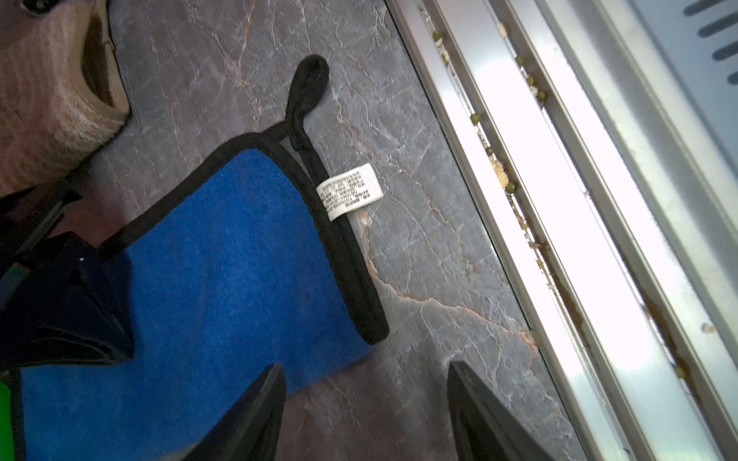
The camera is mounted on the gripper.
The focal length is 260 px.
Measured end to end, the white tag is approximately 3.3 cm.
A grasp on the white tag requires a jaw opening of about 2.1 cm.
The direct distance between the white tag at [352, 189] and the blue cloth at [236, 303] works out to 9.6 cm.
